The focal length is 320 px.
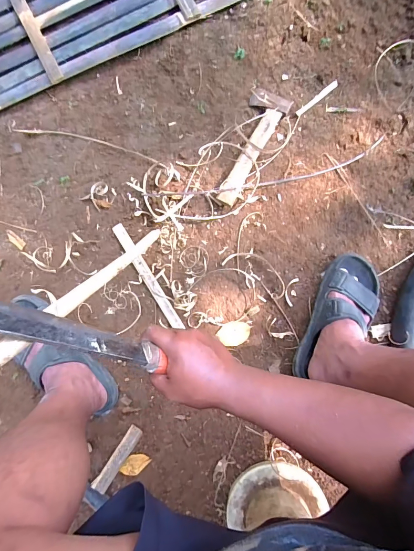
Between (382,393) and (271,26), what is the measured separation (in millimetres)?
792

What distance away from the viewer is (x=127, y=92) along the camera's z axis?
0.729 meters

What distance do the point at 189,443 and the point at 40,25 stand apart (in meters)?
0.966

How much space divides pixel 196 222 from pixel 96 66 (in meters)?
0.431

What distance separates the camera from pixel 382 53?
0.721m

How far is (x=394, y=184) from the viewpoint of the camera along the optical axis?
69.6cm

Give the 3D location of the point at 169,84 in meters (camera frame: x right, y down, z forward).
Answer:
(-0.084, -0.433, 0.724)

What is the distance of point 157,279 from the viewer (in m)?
0.685

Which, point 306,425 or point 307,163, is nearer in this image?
point 306,425

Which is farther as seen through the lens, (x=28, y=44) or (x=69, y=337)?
(x=28, y=44)

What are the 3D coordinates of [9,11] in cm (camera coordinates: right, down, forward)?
(-44.4, -59.3, 71.8)

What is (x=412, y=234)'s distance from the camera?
696 millimetres

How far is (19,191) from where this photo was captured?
0.718 m

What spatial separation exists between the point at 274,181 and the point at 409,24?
0.482 metres

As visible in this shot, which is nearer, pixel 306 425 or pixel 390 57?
pixel 306 425

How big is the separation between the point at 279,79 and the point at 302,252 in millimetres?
396

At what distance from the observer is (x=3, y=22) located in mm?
724

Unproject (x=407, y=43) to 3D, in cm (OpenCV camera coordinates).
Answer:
(45.0, -52.0, 71.7)

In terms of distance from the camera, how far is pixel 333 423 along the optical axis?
310 mm

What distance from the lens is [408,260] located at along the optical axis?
2.229 feet

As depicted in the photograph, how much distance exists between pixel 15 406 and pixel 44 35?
2.661 ft
